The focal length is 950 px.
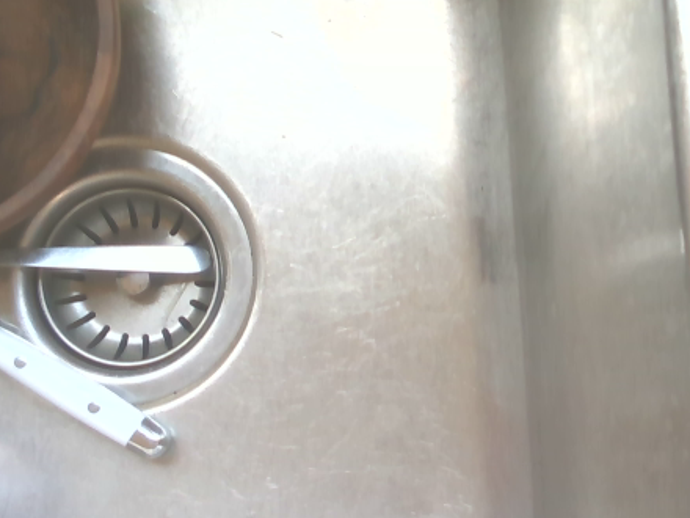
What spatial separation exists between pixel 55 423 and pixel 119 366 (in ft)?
0.114

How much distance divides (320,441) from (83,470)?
0.100 metres

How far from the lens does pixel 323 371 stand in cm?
40.3

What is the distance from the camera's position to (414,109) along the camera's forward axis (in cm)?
40.6

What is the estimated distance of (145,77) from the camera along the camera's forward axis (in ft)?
1.342

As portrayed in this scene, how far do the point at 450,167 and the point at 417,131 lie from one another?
0.069ft

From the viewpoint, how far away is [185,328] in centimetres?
41.0

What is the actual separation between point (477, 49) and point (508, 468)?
0.178m

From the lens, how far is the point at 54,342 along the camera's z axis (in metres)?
0.409

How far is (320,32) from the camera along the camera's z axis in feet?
1.335

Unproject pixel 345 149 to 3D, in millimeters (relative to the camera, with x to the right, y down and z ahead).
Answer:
(0, -47, 405)

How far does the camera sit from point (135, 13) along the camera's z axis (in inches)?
16.13

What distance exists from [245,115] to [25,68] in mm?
92

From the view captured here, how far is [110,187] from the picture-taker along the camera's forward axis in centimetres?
41.2

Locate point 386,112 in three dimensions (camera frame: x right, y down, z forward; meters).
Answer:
(0.018, -0.063, 0.405)

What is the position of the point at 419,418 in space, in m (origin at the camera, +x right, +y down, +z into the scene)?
(0.031, 0.067, 0.401)

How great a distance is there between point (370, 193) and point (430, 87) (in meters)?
0.052

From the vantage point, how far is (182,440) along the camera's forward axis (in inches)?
15.86
